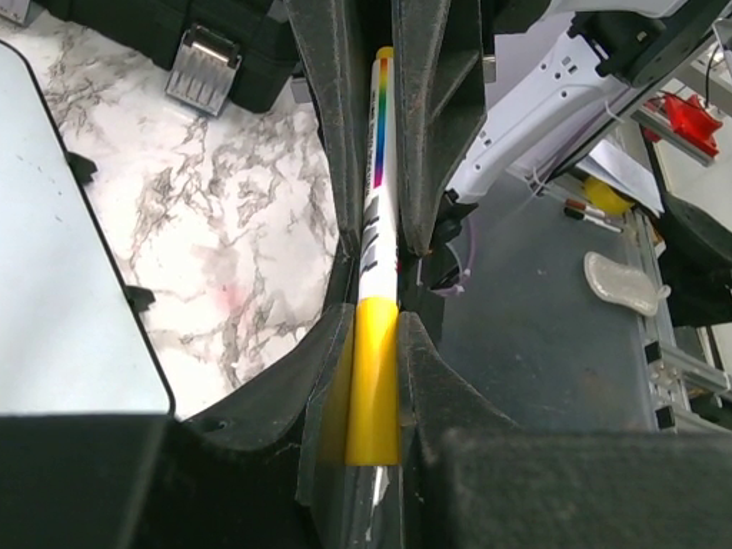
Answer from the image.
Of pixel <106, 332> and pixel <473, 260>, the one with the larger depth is pixel <473, 260>.
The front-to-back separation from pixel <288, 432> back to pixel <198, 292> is 497 millimetres.
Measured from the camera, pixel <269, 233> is 646 millimetres away.
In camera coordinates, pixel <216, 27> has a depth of 609 millimetres.
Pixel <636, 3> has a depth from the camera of 393 millimetres.
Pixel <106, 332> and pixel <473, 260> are 489 millimetres apart.
